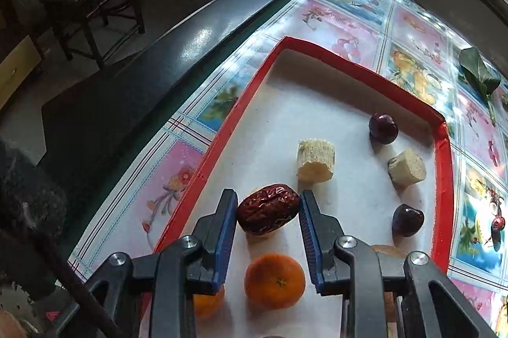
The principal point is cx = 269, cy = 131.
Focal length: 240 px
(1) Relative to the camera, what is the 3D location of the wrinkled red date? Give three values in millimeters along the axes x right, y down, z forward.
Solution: [1, 35, 108]
